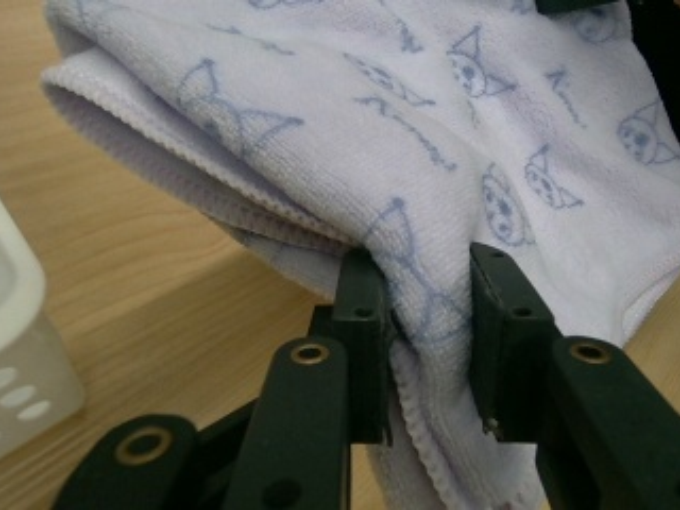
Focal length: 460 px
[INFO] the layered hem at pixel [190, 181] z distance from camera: 0.102 meters
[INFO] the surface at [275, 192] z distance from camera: 0.091 meters
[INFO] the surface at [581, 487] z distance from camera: 0.063 meters
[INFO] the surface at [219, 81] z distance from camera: 0.091 meters
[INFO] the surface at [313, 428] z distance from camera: 0.056 meters
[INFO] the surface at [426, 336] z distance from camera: 0.085 meters
